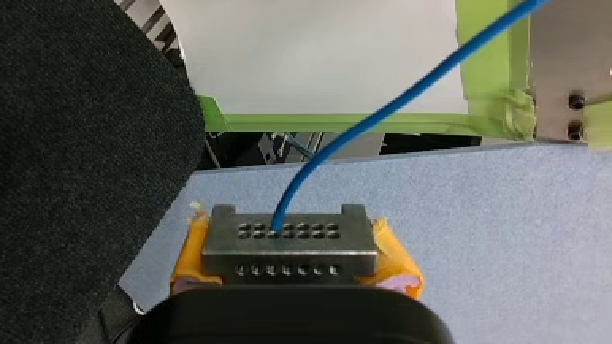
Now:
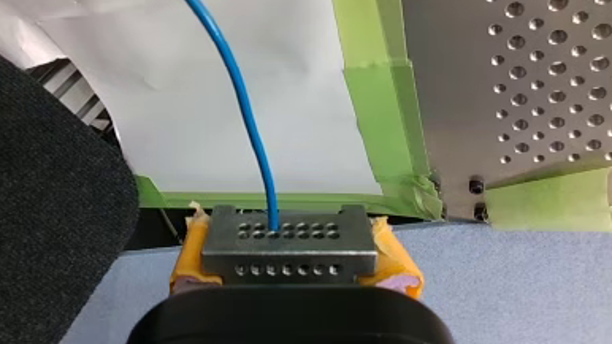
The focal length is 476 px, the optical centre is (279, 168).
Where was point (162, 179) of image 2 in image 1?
[225, 100]
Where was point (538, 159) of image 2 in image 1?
out of view
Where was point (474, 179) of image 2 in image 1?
[575, 94]
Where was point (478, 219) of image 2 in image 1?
[571, 138]
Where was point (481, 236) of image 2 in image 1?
[570, 158]
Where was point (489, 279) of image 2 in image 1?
[570, 204]
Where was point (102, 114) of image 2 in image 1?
[166, 29]
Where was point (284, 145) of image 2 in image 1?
[367, 58]
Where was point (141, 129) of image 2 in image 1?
[210, 44]
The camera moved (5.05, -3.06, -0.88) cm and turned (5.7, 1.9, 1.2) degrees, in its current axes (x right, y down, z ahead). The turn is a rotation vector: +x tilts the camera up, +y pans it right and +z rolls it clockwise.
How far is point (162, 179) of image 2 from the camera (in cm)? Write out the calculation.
In image 1: (225, 100)
Lens distortion: small
Corrected for the turn = (225, 100) rotated by (-5.7, -1.9, -1.2) degrees = (209, 149)
Parallax in x = 209 − 162 = 47 px
Pixels from centre = 209 − 279 = -70 px
Depth = (focal length × move right − pixels from centre × move ahead) / parallax = (476 × 5.05 − (-70) × (-0.88)) / 47 = (2403.8 − 61.6) / 47 = 2342.2 / 47 = 49.8 cm
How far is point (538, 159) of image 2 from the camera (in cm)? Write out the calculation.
In image 1: out of view, so can't triangulate
Estimated depth ≈ 32.0 cm
